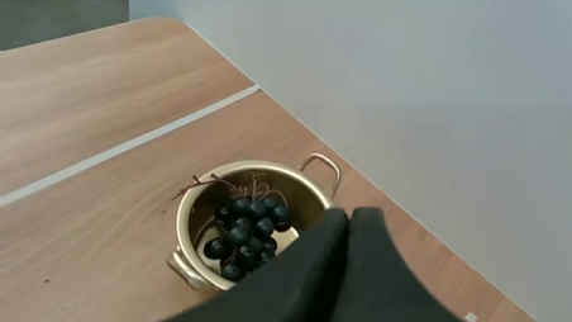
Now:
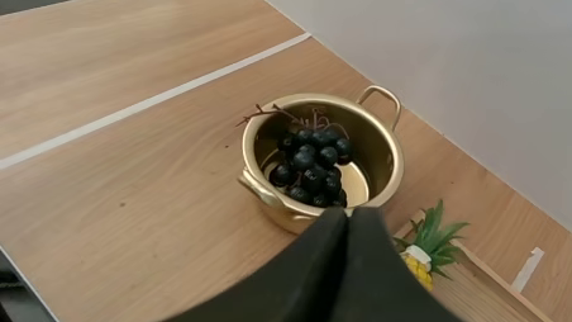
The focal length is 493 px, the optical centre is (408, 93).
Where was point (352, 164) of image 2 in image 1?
[292, 229]
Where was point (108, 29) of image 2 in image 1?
[46, 83]
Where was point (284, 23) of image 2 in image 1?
[233, 74]
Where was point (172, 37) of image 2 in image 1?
[115, 91]
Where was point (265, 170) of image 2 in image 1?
[199, 242]
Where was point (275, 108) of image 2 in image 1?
[213, 177]
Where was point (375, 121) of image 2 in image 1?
[315, 188]
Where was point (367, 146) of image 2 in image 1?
[306, 213]
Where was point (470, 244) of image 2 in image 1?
hidden
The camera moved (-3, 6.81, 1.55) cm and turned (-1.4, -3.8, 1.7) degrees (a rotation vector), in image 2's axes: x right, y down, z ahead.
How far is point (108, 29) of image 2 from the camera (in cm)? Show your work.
In image 1: (46, 83)
Lens distortion: small
With the camera's turn undone = (46, 83) rotated by (1.4, 3.8, -1.7) degrees = (94, 81)
Parallax in y = 81 - 29 = 52 px
Pixels from centre = 81 - 93 = -12 px
Depth = (focal length * move down - pixels from centre * move ahead) / parallax = (493 * 6.81 - (-12) * 1.55) / 52 = (3357.33 - (-18.6)) / 52 = 3375.93 / 52 = 64.9 cm
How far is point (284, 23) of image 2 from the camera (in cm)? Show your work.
In image 1: (233, 74)
Lens distortion: small
With the camera's turn undone = (233, 74) rotated by (1.4, 3.8, -1.7) degrees = (268, 67)
Parallax in y = 67 - 23 = 44 px
Pixels from centre = 67 - 93 = -26 px
Depth = (focal length * move down - pixels from centre * move ahead) / parallax = (493 * 6.81 - (-26) * 1.55) / 44 = (3357.33 - (-40.3)) / 44 = 3397.63 / 44 = 77.2 cm
